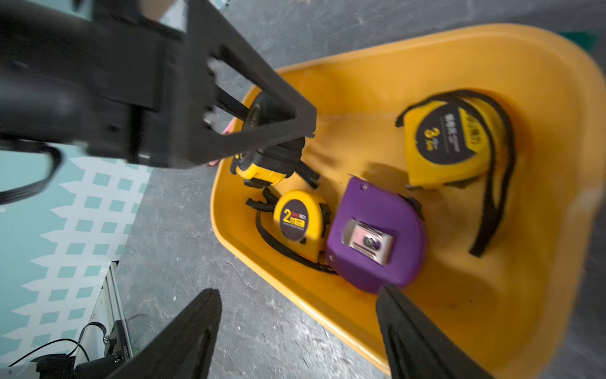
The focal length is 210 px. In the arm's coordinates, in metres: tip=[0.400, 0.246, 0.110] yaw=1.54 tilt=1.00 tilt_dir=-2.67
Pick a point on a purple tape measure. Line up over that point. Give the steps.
Purple tape measure: pixel (373, 236)
Where the gripper would land: (362, 292)
Gap right in the picture ≈ 0.015 m
Gap up in the picture ≈ 0.034 m
Picture right, in the arm's axes = (cos(yaw), sin(yaw)) = (cos(1.54), sin(1.54)) = (0.031, 1.000)
Picture up, in the arm's axes = (-sin(yaw), cos(yaw)) = (-1.000, 0.031)
Move = gap right · picture right + gap up · picture up = 0.015 · (0.031, 1.000) + 0.034 · (-1.000, 0.031) = (-0.034, 0.016) m
Target = tip + move = (0.400, 0.246) + (-0.034, 0.016) = (0.366, 0.262) m
Length of the move = √((-0.034)² + 0.016²) = 0.038 m
Lined up to begin with (within 0.02 m)? 0.038 ≥ 0.02, so no
